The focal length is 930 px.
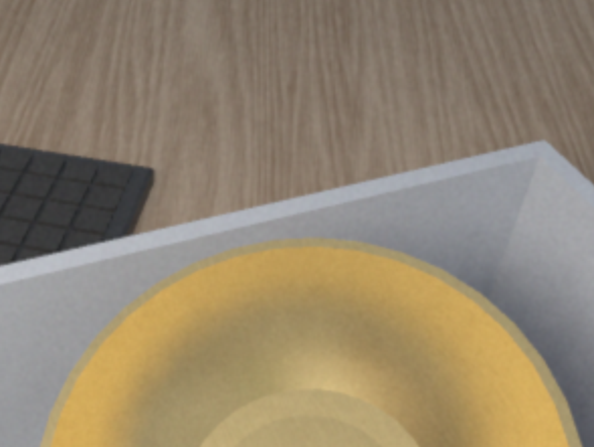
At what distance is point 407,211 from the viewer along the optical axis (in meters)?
0.350

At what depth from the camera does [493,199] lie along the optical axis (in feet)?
1.211

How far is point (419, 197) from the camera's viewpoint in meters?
0.348

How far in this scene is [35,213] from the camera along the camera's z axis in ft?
1.533

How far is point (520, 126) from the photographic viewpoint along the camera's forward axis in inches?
23.64

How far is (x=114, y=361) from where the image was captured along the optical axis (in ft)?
0.849

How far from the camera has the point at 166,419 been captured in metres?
0.269

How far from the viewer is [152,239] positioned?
0.307 metres

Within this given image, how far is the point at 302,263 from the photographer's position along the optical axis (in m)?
0.268
